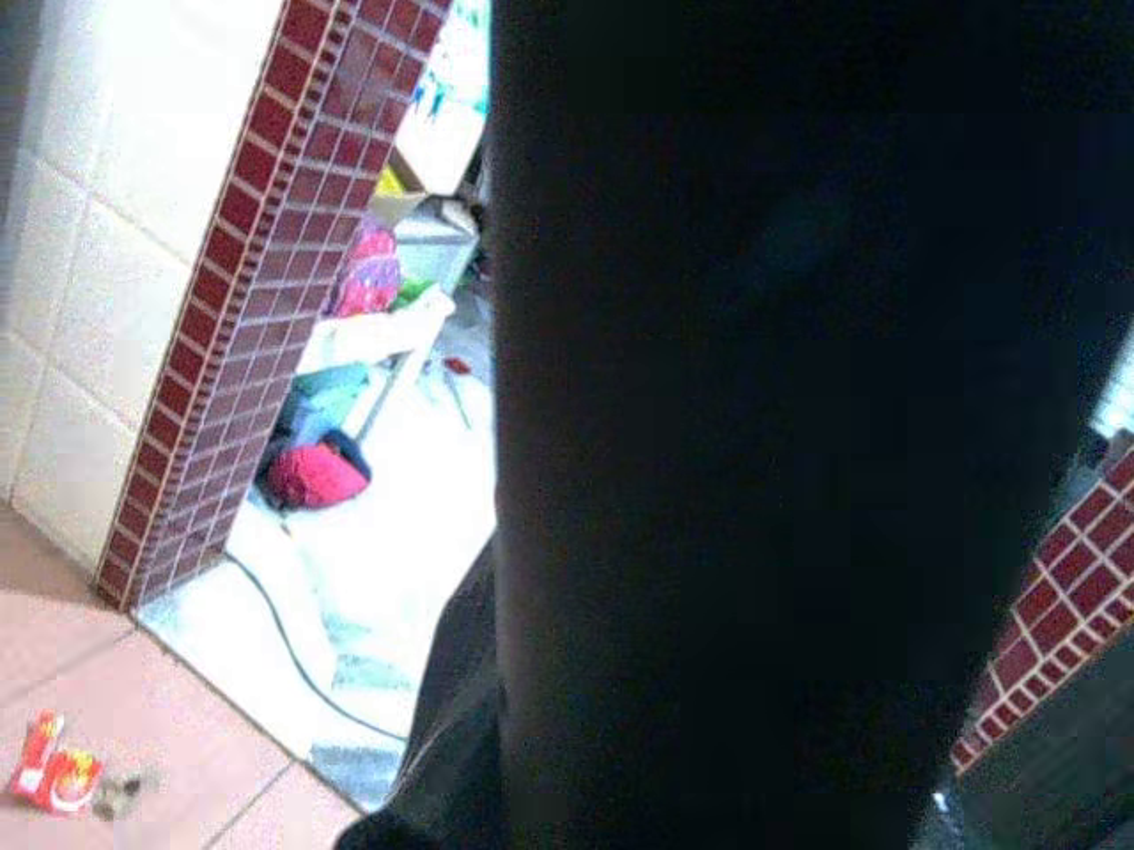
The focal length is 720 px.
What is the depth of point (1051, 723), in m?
0.627
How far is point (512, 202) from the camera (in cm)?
6.0
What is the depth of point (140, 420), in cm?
88.8
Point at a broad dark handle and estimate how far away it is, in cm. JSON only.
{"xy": [761, 425], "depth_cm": 5.7}
